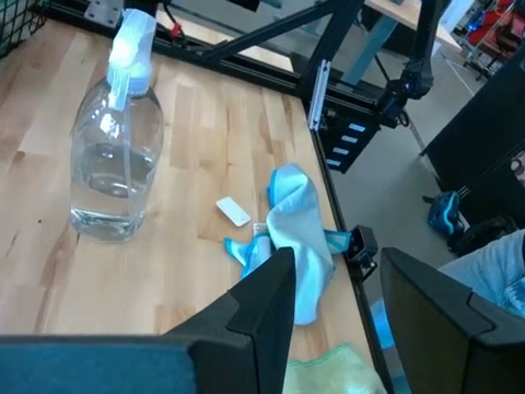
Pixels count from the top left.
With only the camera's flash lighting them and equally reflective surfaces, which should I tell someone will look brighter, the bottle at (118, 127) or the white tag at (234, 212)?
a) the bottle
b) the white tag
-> a
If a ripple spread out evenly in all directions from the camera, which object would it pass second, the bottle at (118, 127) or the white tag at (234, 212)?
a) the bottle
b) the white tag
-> b
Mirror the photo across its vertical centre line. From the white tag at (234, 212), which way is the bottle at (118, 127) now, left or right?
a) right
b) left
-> a
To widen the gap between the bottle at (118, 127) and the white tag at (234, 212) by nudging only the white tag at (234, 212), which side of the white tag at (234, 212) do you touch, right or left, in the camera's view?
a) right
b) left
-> b
